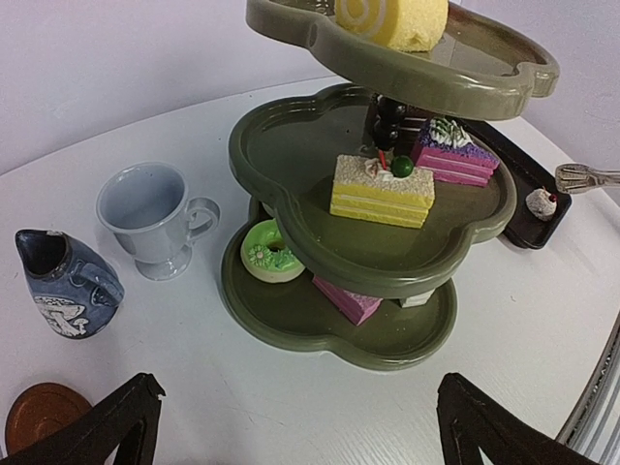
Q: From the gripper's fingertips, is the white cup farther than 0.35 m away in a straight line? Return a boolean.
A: False
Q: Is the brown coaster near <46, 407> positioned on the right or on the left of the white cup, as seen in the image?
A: left
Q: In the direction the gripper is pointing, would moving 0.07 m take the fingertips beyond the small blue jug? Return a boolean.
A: False
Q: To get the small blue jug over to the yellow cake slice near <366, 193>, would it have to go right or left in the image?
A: right
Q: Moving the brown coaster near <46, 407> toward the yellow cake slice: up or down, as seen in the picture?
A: up
